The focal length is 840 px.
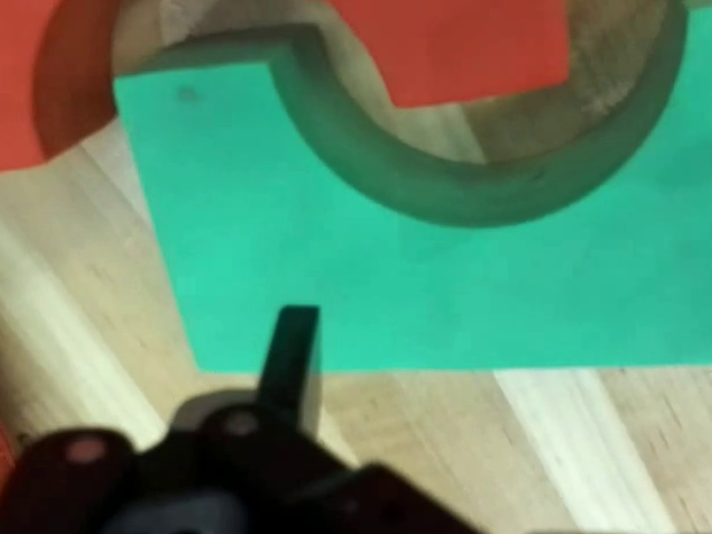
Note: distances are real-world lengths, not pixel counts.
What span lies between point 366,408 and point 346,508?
6.36 inches

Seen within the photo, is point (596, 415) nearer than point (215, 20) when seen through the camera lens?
No

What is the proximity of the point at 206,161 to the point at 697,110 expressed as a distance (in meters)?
0.100

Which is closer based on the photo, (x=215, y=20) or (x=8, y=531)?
(x=8, y=531)

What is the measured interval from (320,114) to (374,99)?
0.076ft

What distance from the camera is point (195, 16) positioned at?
20.6cm

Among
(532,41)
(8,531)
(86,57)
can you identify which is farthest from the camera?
(86,57)

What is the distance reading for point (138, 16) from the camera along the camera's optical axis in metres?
0.210

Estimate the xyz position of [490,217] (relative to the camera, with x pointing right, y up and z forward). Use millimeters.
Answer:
(29, 11, 179)

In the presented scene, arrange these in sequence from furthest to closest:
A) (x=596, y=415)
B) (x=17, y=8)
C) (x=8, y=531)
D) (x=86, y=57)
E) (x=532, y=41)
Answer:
(x=596, y=415) → (x=86, y=57) → (x=17, y=8) → (x=532, y=41) → (x=8, y=531)

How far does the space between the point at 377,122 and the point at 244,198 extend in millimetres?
44

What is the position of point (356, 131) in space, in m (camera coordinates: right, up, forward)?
(0.000, 0.032, 0.198)

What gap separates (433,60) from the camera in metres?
0.160

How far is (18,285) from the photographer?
261 mm

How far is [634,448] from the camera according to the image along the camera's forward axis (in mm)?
234

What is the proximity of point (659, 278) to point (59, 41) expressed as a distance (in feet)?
0.452

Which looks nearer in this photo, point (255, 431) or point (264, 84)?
point (255, 431)

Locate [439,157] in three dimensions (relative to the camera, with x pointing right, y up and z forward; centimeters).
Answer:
(2.1, 2.7, 20.8)

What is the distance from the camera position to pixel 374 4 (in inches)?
6.20

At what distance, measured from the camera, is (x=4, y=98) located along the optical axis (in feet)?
0.617

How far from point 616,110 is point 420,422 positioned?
0.356 feet

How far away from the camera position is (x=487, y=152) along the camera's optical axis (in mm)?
204

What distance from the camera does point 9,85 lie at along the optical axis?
18.6cm
